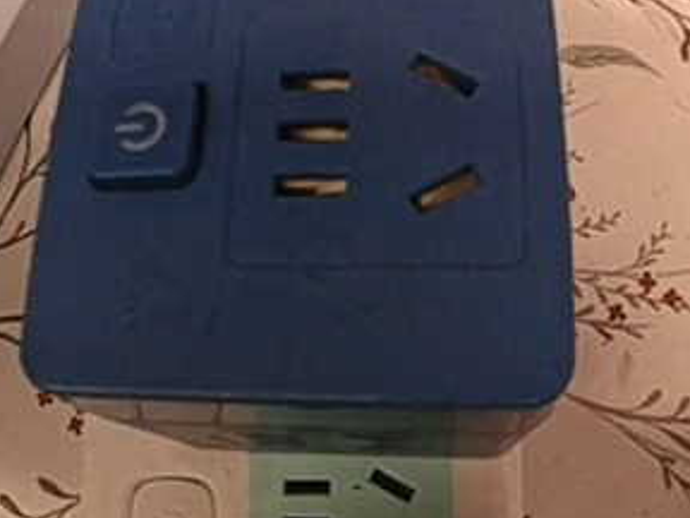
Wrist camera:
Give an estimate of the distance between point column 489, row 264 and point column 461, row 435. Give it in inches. The straight-line distance between point column 489, row 264 and point column 461, row 435 is 1.1 in.
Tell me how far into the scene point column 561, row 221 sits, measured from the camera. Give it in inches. In camera coordinates, point column 561, row 221 has a depth of 3.2 in.
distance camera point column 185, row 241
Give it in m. Point column 185, row 241 has a depth from the camera of 0.085 m.
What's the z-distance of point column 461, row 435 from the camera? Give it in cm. Point column 461, row 435 lies at roughly 9.8 cm from the camera.
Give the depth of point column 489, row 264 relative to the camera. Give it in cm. Point column 489, row 264 appears at a camera distance of 8.1 cm.
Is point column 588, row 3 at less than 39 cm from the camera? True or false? True
